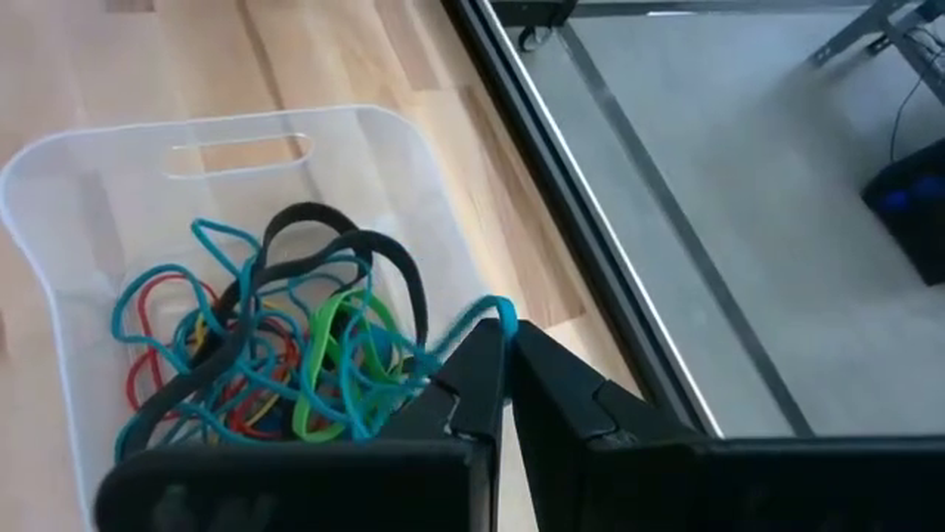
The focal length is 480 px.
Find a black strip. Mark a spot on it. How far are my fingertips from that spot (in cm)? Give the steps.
Where the fingertips would meet: at (516, 345), depth ~ 10.9 cm
Black strip: at (579, 222), depth ~ 29.5 cm
Ahead = object depth - fingertip depth = 29.5 - 10.9 = 18.6 cm
Right of the fingertips ~ 5.7 cm
Down from the fingertips ~ -4.3 cm
Total distance = sqrt(ahead**2 + right**2 + down**2) = sqrt(18.6**2 + 5.7**2 + (-4.3)**2) = 19.9 cm
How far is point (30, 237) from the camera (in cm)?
20.8
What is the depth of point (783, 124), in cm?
208.3
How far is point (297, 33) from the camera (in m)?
0.301
